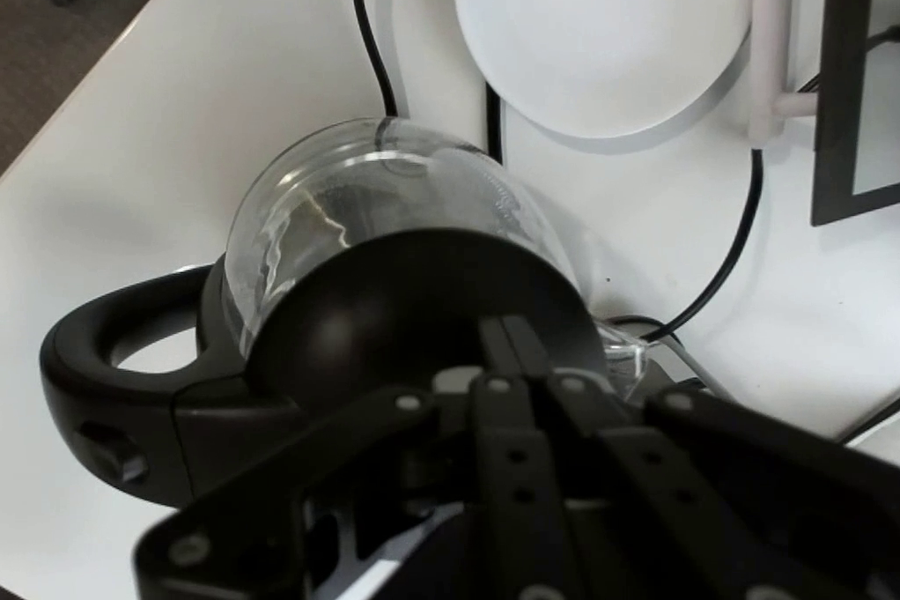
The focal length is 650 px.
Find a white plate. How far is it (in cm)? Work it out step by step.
Pixel: (604, 41)
Edges: (471, 52), (735, 52)
Apparent size = 735 - 471 = 264 px
Physical size ≈ 15.3 cm
Distance from the camera = focal length · physical size / apparent size = 650 · 15.3 / 264 = 37.7 cm
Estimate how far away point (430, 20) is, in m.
0.35
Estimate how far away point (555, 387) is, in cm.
12.6
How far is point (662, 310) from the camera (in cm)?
43.2
